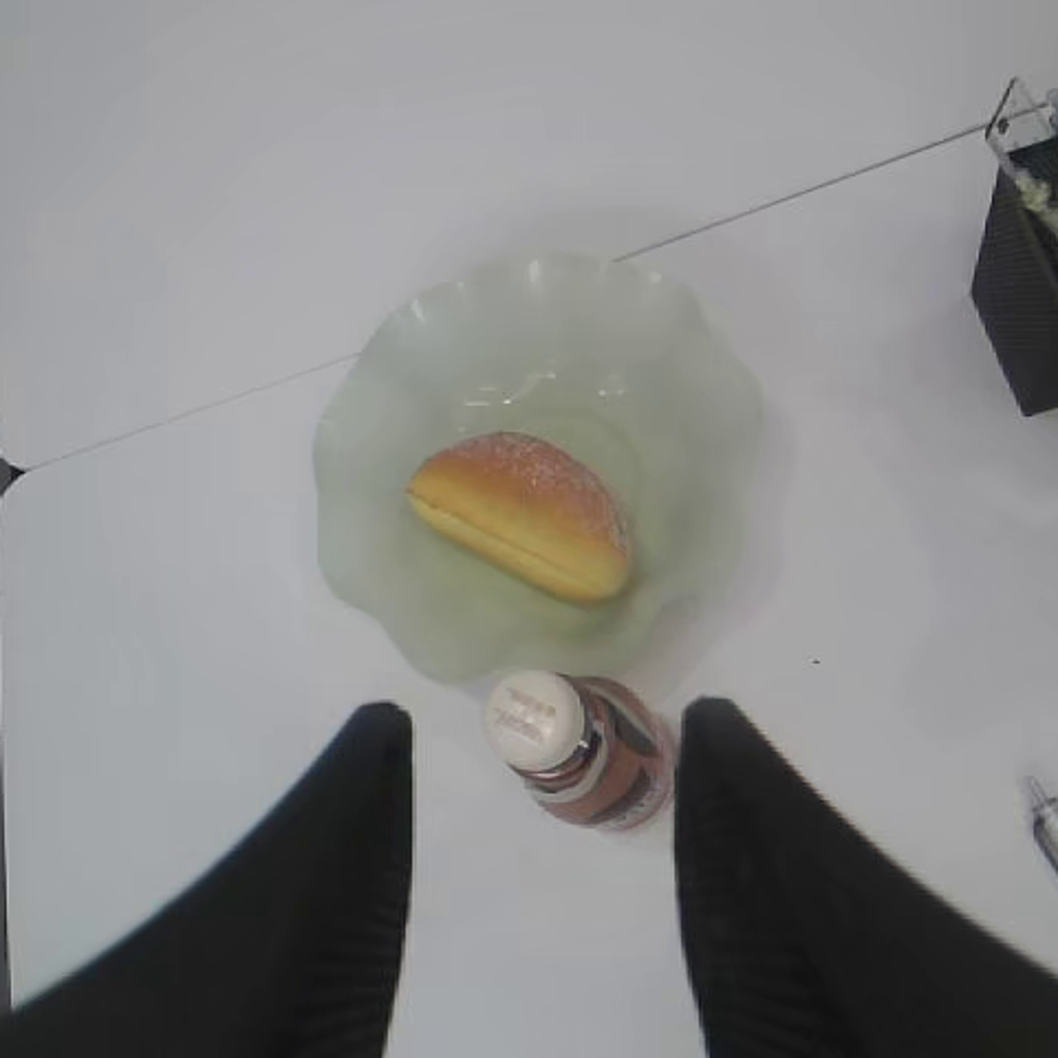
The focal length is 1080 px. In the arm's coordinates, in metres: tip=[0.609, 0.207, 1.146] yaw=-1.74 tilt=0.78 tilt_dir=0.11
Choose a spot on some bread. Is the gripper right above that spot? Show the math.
Bread: at (516, 501)
Spot straight below the gripper: (757, 885)
Offset right in the picture: about -0.091 m
Offset up in the picture: about 0.159 m
Picture right, in the arm's axes = (cos(yaw), sin(yaw)) = (cos(-1.74), sin(-1.74)) = (-0.168, -0.986)
Picture up, in the arm's axes = (-sin(yaw), cos(yaw)) = (0.986, -0.168)
Move = offset right * picture right + offset up * picture up = -0.091 * (-0.168, -0.986) + 0.159 * (0.986, -0.168) = (0.172, 0.063) m
Goal = tip + move = (0.609, 0.207) + (0.172, 0.063) = (0.781, 0.270) m
Length of the move = sqrt(0.172^2 + 0.063^2) = 0.183 m
Lined up (within 0.02 m)? 0.183 >= 0.02, so no
